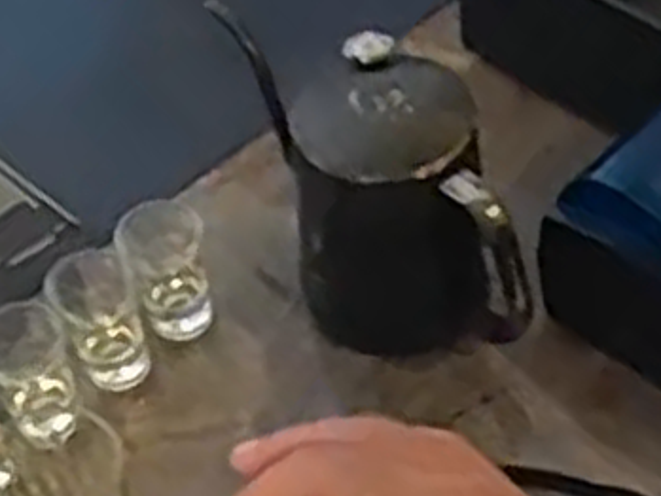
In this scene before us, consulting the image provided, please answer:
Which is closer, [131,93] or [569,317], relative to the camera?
[569,317]

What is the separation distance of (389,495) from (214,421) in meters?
0.341

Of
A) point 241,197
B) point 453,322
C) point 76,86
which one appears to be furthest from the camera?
point 76,86

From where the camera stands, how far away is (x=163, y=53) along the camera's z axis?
993 millimetres

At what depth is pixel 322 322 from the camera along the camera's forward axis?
73.5 cm

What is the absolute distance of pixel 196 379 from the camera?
734 mm

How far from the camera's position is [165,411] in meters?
0.718

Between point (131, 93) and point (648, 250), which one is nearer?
point (648, 250)

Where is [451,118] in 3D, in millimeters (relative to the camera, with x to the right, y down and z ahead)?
(59, -63, 657)

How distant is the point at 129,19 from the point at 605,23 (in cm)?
37.7

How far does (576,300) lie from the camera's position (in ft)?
2.303

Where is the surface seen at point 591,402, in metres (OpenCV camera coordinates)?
(0.135, 0.080, 0.695)

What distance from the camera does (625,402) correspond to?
2.249 feet

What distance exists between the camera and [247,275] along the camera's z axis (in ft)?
2.529

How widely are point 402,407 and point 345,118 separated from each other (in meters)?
0.159

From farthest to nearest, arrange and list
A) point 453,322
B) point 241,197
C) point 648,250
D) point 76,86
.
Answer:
point 76,86
point 241,197
point 453,322
point 648,250

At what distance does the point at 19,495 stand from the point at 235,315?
0.165 metres

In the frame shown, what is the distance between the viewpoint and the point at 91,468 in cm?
66.9

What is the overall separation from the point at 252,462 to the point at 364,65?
0.290 m

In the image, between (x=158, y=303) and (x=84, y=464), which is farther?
(x=158, y=303)

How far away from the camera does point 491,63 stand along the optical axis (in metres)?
0.857

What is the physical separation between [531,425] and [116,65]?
1.419ft

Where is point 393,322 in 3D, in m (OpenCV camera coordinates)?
(0.033, 0.040, 0.723)
